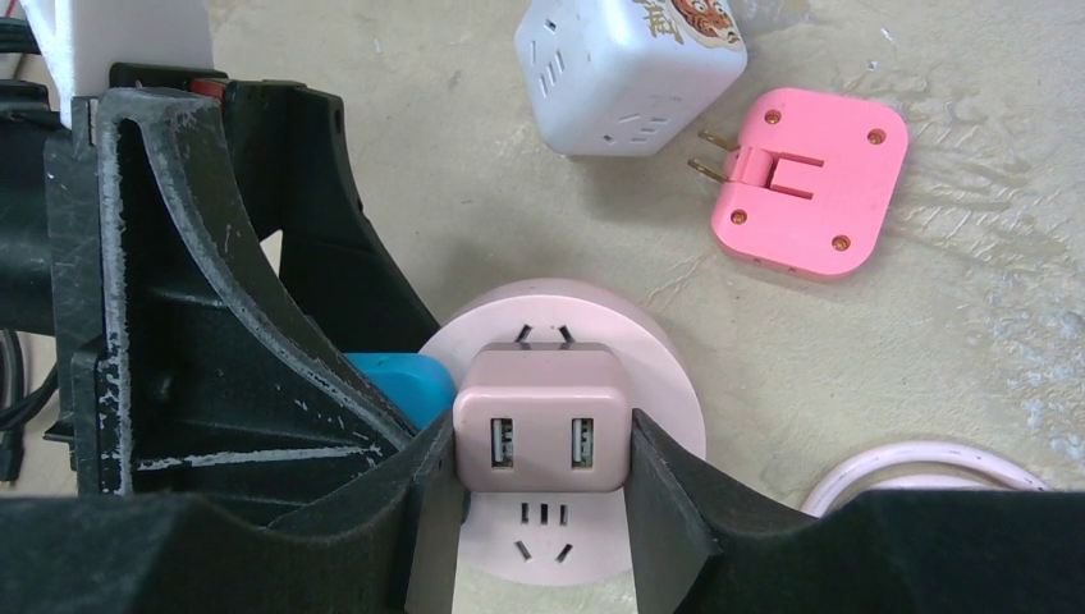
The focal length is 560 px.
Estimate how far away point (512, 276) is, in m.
0.245
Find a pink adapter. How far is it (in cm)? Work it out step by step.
Location: (811, 166)
Edge pixels: (768, 264), (816, 93)
Apparent size = sqrt((816 - 768)**2 + (264 - 93)**2) = 178 px
Actual size ~ 6.5 cm
Depth = focal length * actual size / apparent size = 560 * 6.5 / 178 = 20.4 cm
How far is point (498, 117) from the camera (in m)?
0.258
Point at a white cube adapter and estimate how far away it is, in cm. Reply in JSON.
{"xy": [631, 63], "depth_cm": 16.6}
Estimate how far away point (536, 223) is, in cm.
24.5
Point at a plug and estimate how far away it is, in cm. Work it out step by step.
Location: (544, 406)
Edge pixels: (453, 417), (630, 417)
Apparent size = 630 - 453 = 177 px
Actual size ~ 3.9 cm
Depth = focal length * actual size / apparent size = 560 * 3.9 / 177 = 12.3 cm
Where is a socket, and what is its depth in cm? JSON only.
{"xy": [540, 537], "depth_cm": 16.9}
